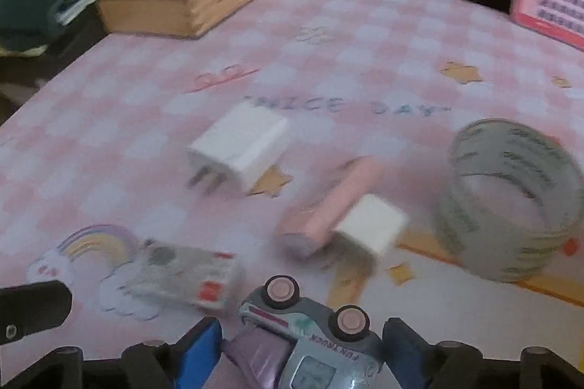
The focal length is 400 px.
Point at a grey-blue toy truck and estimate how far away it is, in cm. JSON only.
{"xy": [314, 356], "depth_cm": 12.7}
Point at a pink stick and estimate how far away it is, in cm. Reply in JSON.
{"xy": [330, 201], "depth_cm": 20.3}
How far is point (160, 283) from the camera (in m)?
0.190
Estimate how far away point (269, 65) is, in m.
0.320
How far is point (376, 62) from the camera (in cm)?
31.7
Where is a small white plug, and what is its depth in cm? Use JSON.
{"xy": [370, 228], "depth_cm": 19.1}
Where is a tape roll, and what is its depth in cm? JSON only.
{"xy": [511, 207], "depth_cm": 22.3}
